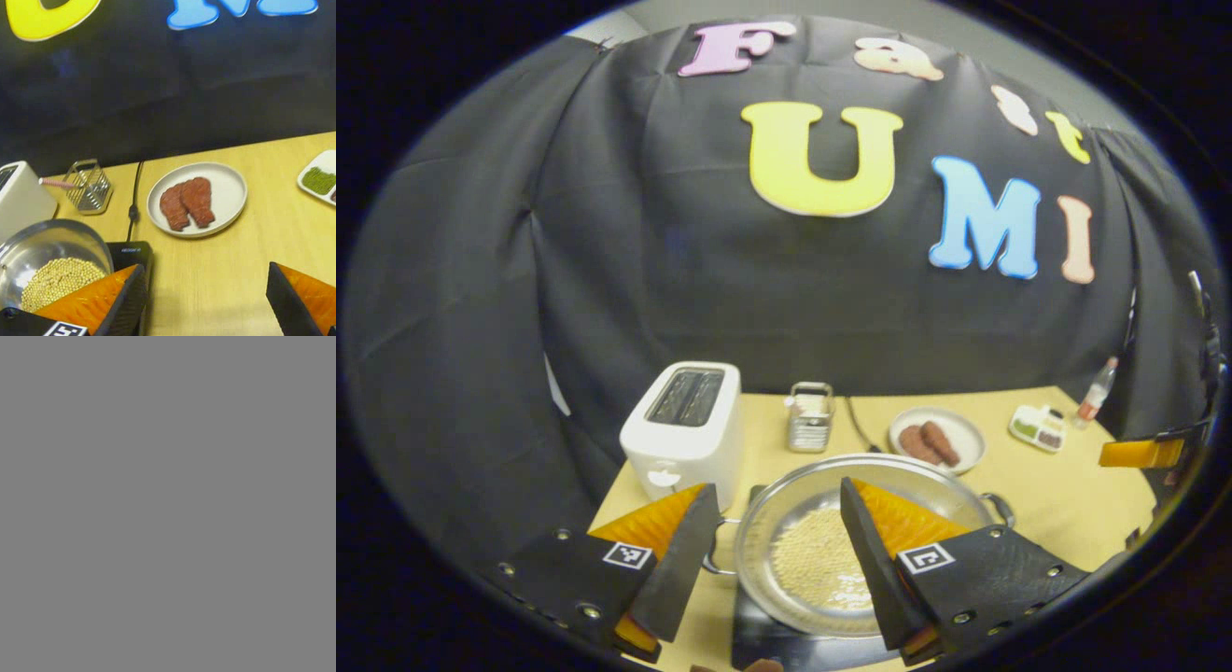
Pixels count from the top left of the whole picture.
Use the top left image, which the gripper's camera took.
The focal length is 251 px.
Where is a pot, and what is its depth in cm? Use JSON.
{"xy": [15, 261], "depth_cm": 30.3}
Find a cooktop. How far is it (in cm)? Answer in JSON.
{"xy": [132, 251], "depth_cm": 37.4}
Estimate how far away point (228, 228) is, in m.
0.45
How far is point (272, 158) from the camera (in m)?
0.59
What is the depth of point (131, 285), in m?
0.12
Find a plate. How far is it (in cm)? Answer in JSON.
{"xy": [229, 179], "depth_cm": 54.9}
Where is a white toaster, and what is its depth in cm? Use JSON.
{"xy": [8, 203], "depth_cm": 40.4}
